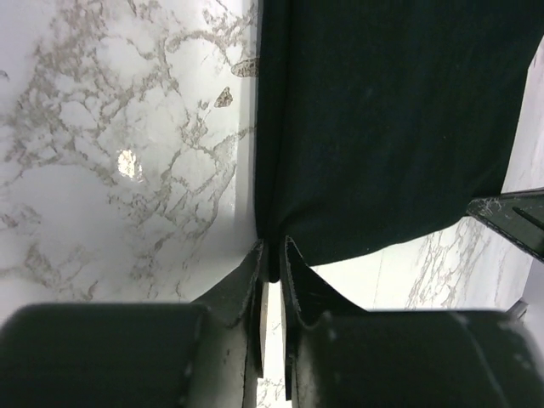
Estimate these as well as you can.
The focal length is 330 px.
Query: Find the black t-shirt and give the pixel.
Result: (x=391, y=119)
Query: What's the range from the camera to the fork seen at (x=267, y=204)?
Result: No fork in view, so I can't say.
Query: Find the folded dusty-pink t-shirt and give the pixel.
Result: I can't find the folded dusty-pink t-shirt in this picture.
